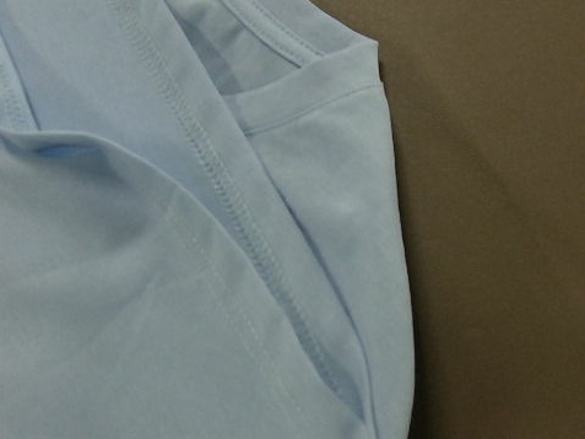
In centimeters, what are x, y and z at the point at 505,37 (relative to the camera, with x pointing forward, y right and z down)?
(20.3, 7.9, -6.7)

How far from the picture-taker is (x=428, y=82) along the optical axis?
0.206 m

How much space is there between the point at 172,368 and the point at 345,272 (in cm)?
7.0

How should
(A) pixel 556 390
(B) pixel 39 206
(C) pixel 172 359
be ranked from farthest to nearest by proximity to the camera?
(B) pixel 39 206 → (C) pixel 172 359 → (A) pixel 556 390

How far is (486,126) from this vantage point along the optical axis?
0.656ft

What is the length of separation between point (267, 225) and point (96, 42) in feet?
0.345

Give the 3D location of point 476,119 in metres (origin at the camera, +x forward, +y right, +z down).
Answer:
(0.201, 0.067, -0.036)

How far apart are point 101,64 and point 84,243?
7.2cm

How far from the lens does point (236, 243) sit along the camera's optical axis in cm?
20.6

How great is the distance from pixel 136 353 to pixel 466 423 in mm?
117

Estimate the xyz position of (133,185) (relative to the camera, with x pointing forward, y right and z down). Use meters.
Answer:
(0.218, -0.060, -0.013)

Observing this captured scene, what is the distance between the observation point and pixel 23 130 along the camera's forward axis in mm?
230

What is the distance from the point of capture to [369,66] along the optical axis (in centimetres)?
21.1

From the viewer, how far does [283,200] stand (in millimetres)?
210

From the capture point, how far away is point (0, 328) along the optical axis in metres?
0.222

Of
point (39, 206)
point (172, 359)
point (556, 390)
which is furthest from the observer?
point (39, 206)

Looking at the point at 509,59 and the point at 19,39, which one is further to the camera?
the point at 19,39

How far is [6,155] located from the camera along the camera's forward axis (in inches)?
9.12

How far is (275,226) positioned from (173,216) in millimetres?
38

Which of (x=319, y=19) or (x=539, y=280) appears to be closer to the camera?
(x=539, y=280)

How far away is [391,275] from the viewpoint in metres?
0.190

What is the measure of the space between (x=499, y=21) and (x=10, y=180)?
19.8 centimetres

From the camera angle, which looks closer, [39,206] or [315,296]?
[315,296]
